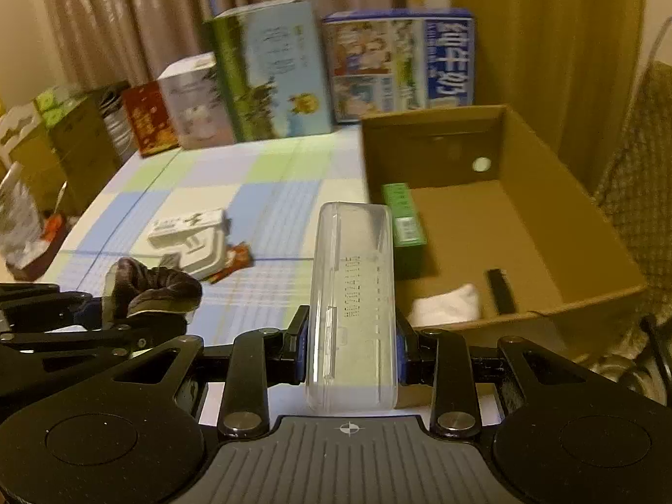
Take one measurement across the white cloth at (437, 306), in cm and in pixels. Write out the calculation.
True size ≈ 6.6 cm
Edges: (411, 310), (479, 301)
Size in pixels = √((479 - 411)² + (310 - 301)²) = 69 px
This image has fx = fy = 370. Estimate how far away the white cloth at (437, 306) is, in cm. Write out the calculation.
Distance = focal length × true size / size in pixels = 370 × 6.6 / 69 = 35.4 cm
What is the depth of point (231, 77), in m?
0.631
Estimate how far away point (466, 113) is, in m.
0.464
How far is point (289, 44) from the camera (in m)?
0.589
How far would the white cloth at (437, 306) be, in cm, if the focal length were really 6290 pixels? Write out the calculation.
Distance = focal length × true size / size in pixels = 6290 × 6.6 / 69 = 601.7 cm
